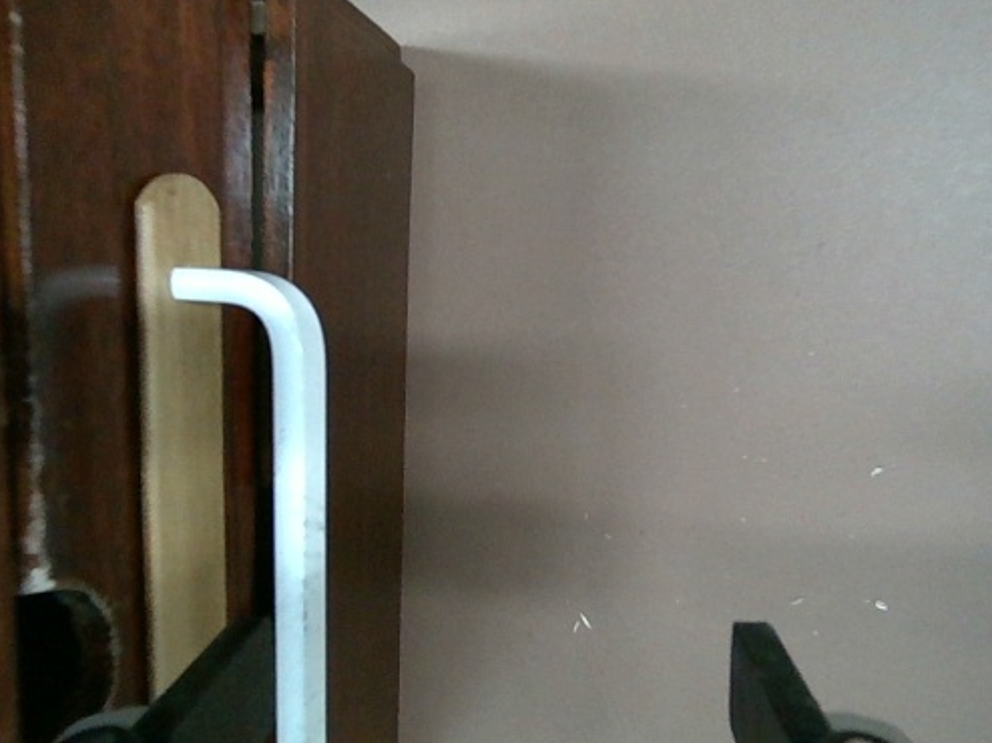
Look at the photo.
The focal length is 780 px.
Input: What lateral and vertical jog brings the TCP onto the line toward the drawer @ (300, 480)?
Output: 4.3 centimeters left; 3.8 centimeters up
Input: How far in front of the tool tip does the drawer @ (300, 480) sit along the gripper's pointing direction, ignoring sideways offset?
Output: about 0.6 centimeters
